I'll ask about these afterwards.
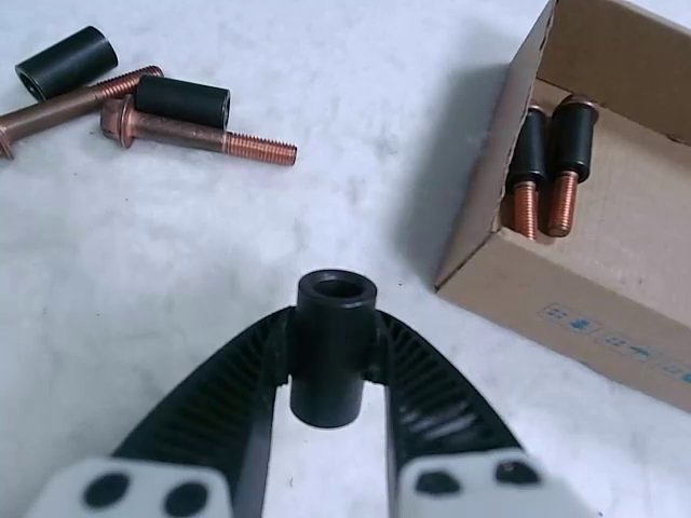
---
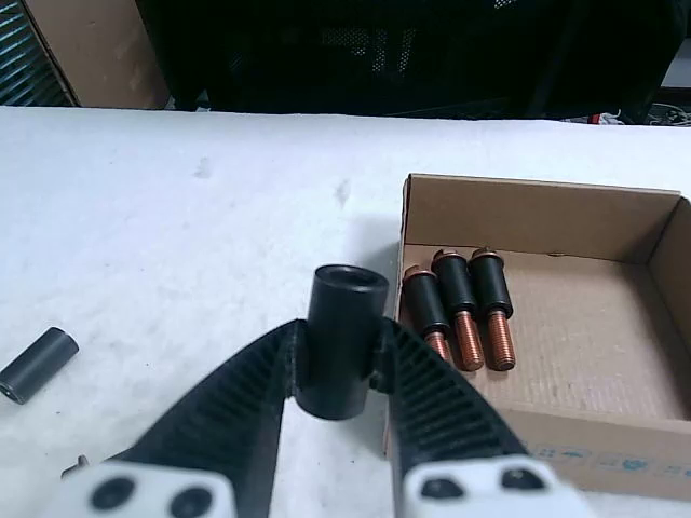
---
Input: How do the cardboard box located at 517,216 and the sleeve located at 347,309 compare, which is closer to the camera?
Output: sleeve
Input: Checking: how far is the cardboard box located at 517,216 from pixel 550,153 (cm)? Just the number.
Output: 13.4
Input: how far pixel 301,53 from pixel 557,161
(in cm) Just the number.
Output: 31.7
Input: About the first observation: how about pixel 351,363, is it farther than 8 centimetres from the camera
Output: yes
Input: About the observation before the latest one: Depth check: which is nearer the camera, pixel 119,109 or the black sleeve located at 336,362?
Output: black sleeve located at 336,362
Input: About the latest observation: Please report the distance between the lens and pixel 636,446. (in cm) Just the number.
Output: 17.4
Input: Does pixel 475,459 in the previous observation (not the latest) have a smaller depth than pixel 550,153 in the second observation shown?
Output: yes
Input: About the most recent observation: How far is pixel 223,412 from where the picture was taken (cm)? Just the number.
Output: 9.5
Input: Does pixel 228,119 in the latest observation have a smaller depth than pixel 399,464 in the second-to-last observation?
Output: no
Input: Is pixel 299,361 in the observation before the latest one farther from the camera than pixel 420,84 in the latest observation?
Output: no
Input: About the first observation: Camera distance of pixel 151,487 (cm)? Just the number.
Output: 7.1
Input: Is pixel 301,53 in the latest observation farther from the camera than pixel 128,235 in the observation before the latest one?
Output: yes
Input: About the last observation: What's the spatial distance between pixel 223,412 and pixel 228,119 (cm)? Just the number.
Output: 38.1
